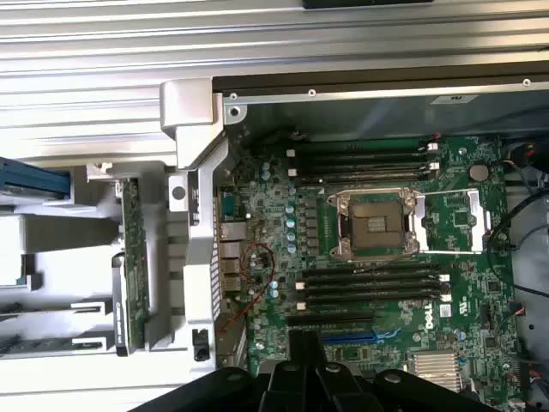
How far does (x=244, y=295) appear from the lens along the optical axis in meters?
0.356

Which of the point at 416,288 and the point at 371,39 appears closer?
the point at 416,288

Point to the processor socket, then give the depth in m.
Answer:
(377,225), 0.358 m

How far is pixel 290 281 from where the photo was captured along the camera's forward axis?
1.170ft

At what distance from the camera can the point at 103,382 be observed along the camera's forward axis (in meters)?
0.370

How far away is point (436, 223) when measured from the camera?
1.181 ft

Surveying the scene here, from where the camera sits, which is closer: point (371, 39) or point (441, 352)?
point (441, 352)

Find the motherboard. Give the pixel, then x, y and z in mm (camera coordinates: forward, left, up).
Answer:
(463, 258), at (357, -202, -52)

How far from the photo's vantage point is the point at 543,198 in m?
0.361

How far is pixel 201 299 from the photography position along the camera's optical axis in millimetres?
207

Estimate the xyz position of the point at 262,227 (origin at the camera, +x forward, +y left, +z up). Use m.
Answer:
(0.359, 0.012, -0.019)

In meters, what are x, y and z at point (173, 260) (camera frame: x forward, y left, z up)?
(0.378, 0.112, -0.057)

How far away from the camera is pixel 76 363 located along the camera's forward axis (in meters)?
0.370

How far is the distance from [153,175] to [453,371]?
1.261ft

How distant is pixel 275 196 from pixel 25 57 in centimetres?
34.0

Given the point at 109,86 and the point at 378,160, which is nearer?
the point at 378,160

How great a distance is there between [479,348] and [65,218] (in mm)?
425

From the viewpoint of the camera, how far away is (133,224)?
319 mm

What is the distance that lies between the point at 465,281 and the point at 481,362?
0.087m
